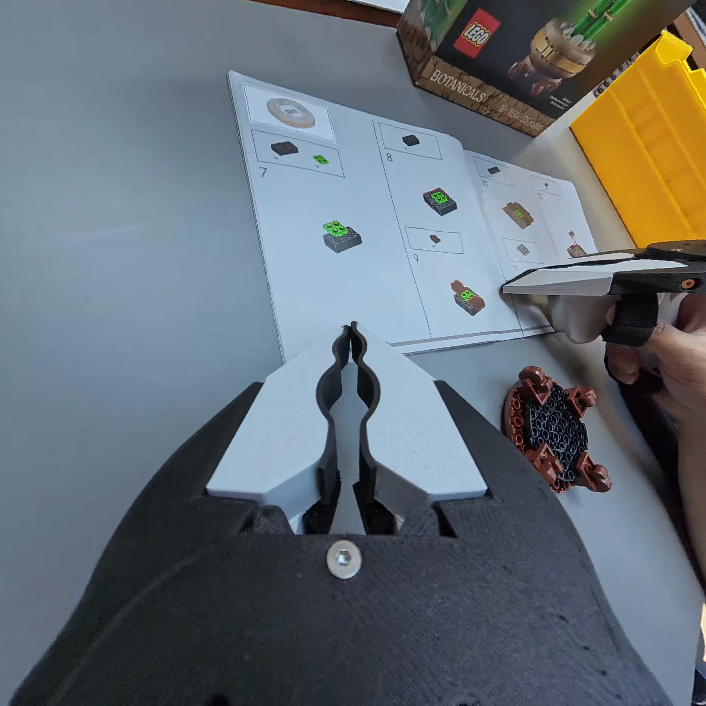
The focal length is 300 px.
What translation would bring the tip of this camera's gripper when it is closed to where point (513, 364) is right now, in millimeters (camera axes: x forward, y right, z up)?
(70, 121, -23)

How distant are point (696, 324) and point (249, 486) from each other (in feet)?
1.011

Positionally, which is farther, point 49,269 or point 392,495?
point 49,269

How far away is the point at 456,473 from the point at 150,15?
25.8cm

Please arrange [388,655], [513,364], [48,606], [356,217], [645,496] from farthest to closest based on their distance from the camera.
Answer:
1. [645,496]
2. [513,364]
3. [356,217]
4. [48,606]
5. [388,655]

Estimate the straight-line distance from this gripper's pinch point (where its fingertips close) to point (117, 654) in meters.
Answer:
0.129

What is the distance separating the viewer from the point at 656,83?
1.110 ft

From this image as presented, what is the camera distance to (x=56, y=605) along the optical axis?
89 mm

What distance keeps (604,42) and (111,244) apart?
405mm

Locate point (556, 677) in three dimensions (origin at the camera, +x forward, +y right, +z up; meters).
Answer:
(0.039, 0.027, -0.042)

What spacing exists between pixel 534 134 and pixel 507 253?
202 millimetres

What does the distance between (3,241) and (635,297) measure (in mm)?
331

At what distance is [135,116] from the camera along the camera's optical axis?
139mm

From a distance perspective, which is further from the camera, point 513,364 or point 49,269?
point 513,364

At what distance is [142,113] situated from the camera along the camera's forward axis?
0.461 feet

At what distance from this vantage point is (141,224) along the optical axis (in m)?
0.128

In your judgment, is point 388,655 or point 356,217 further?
point 356,217

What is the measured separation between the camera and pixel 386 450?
0.240 ft

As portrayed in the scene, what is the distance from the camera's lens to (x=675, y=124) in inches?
13.44

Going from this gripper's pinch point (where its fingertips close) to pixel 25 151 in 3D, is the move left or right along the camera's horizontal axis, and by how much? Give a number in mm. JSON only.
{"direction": "left", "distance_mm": 127}

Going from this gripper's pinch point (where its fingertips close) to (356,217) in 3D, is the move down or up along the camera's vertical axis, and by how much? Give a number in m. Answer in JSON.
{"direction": "up", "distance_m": 0.071}

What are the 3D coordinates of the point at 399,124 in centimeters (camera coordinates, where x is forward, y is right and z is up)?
(22.9, 3.6, 17.7)

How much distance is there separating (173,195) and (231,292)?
0.052 m

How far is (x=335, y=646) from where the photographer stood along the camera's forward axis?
0.041 meters

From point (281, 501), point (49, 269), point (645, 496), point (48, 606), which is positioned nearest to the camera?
point (281, 501)

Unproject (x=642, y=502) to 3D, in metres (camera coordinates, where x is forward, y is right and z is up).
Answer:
(0.257, 0.251, -0.129)

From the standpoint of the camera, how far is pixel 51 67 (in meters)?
0.127
